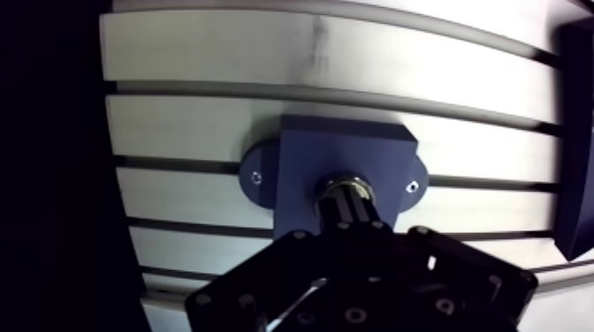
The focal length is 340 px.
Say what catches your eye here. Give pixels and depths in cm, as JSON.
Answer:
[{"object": "slotted table", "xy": [204, 54], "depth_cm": 17.3}, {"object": "blue housing", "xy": [300, 163], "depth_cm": 17.9}, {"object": "bearing", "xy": [329, 187], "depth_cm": 17.8}]

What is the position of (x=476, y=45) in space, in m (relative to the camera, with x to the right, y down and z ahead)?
(0.115, -0.074, 0.169)

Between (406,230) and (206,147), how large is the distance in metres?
0.151

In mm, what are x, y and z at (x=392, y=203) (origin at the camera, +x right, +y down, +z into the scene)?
(63, 20, 191)

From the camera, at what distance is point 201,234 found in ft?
0.769

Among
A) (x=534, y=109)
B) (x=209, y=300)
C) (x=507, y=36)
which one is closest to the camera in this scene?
(x=209, y=300)

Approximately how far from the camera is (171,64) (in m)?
0.175

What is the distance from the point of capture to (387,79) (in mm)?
180

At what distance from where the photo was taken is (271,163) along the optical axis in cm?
19.5

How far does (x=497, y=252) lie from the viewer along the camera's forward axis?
0.823 feet

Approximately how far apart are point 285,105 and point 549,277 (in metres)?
0.345

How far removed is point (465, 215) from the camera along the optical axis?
9.02 inches

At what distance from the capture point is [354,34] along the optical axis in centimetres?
16.9

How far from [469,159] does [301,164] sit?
120mm

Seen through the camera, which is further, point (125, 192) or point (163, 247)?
point (163, 247)

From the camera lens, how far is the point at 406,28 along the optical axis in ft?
0.548

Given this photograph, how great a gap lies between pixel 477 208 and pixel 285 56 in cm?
17.9

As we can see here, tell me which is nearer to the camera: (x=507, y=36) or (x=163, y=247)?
(x=507, y=36)
